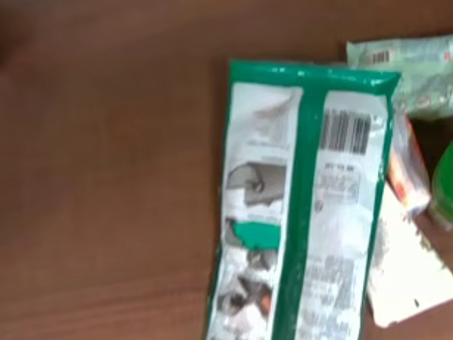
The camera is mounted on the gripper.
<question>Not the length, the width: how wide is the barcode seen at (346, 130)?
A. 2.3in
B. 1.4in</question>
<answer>B</answer>
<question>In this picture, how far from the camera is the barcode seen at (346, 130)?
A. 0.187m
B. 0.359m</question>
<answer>B</answer>
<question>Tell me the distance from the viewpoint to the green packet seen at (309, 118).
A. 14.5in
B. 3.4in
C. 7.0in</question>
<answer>A</answer>
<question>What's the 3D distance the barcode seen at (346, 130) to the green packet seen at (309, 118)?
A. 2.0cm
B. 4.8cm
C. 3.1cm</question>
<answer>C</answer>
